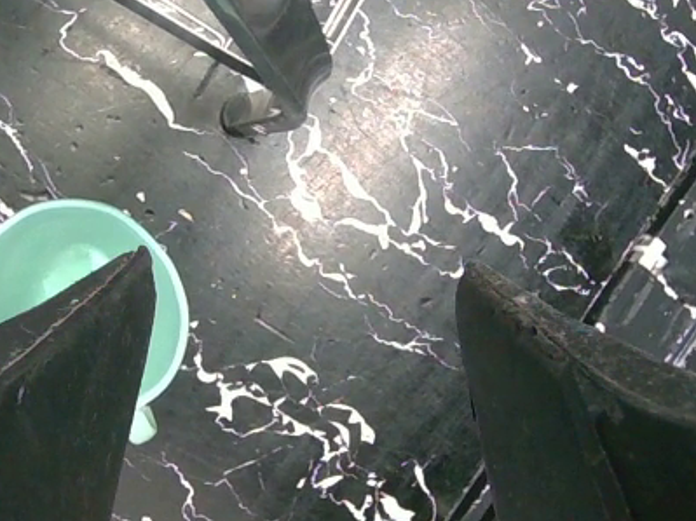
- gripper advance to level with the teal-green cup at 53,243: 10.2 cm
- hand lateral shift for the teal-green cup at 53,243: Left: 11.8 cm
